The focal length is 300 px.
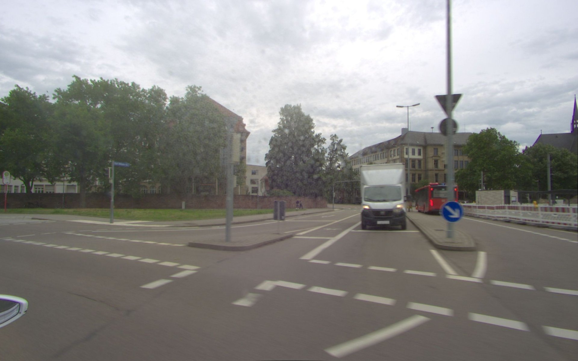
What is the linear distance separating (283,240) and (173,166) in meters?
36.2

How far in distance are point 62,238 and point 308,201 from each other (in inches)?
1958

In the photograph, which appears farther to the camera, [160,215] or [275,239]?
[160,215]

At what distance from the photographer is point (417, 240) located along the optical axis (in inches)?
389

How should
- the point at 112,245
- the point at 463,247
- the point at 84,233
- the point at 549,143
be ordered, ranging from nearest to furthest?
1. the point at 463,247
2. the point at 112,245
3. the point at 84,233
4. the point at 549,143

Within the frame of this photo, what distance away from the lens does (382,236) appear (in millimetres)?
11235

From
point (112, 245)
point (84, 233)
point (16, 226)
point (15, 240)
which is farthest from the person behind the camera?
point (16, 226)

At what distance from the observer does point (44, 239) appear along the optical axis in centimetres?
1011

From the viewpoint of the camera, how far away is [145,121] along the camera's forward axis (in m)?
43.4

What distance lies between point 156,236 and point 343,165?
53182 millimetres

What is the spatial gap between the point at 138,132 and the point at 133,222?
3461 centimetres

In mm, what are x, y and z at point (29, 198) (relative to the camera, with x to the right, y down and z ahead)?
(-39146, 1731, 44472)

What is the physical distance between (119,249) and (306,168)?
54789mm

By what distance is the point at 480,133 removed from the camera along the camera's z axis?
79.8 metres

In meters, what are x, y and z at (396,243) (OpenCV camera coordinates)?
(3.39, 1.76, 9.35)

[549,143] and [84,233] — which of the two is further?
[549,143]

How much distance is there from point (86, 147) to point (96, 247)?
24196mm

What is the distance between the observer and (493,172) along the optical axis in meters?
76.6

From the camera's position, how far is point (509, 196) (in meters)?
37.6

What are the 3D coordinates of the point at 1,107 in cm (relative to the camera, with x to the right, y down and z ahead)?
(-3950, -1032, 4061)

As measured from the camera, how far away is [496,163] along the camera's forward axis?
3049 inches

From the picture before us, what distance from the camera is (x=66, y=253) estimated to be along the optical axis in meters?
7.76
